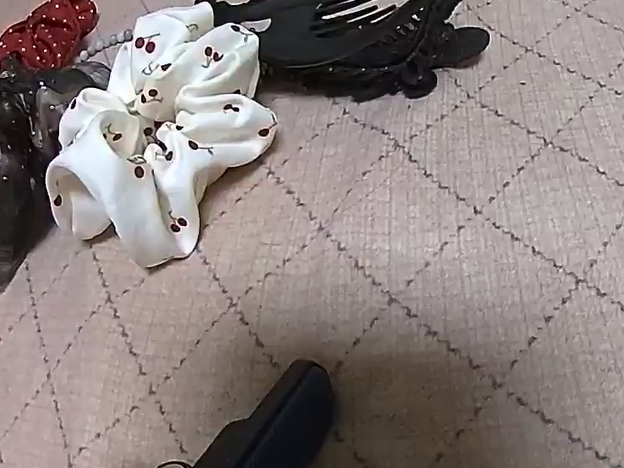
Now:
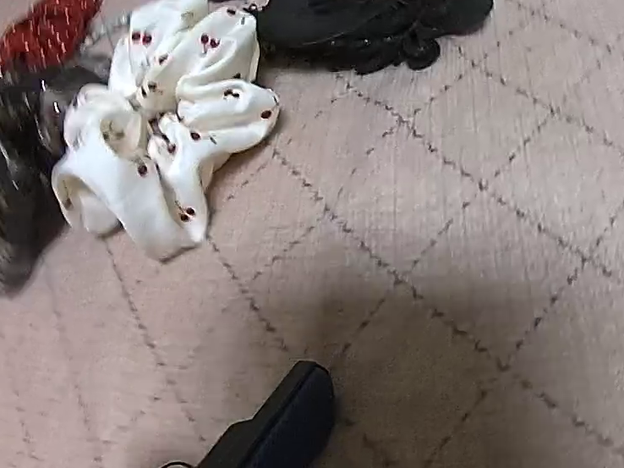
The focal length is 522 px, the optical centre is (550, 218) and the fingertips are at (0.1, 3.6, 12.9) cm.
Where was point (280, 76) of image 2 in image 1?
[277, 98]
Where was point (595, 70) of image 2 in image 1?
[588, 105]
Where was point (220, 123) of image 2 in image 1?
[218, 137]
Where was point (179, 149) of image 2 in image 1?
[176, 157]
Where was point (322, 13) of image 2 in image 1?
[323, 37]
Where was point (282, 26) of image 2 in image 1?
[283, 47]
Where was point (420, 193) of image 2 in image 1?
[415, 215]
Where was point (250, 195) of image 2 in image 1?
[243, 211]
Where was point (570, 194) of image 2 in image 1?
[563, 219]
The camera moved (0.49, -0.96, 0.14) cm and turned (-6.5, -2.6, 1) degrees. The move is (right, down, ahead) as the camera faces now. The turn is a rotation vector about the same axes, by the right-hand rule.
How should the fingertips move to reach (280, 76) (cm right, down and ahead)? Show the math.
Same point in image 1: (277, 98)
Lens distortion: too large to triangulate
Depth by eye ≈ 17.0 cm
Right of the camera ≈ -10.0 cm
Down from the camera ≈ -5.3 cm
From the fingertips = (right, down, depth) - fingertips = (-10.0, -5.3, 17.0) - (0.1, 3.6, 12.9) = (-10.1, -8.9, 4.1) cm
Between the fingers? no
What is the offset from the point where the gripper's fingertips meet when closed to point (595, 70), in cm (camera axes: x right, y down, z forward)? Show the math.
Same point in image 1: (588, 105)
Lens distortion: small
With the camera's turn undone = (588, 105) rotated by (6.5, 2.6, -1) degrees = (611, 40)
Disparity in y = 40 - 70 = -30 px
Pixels from centre = 40 - 218 = -178 px
Depth = (focal length · move down - pixels from centre · move ahead) / disparity = (522 · (-0.96) - (-178) · 0.14) / (-30) = (-501.12 - (-24.92)) / (-30) = -476.2 / (-30) = 15.9 cm
Right of the camera = (x - centre x) · depth / focal length = (595 - 550) · 15.9 / 522 = 1.4 cm
Down from the camera = (y - centre y) · depth / focal length = (70 - 218) · 15.9 / 522 = -4.5 cm
From the fingertips = (right, down, depth) - fingertips = (1.4, -4.5, 15.9) - (0.1, 3.6, 12.9) = (1.3, -8.1, 3.0) cm
Between the fingers? no
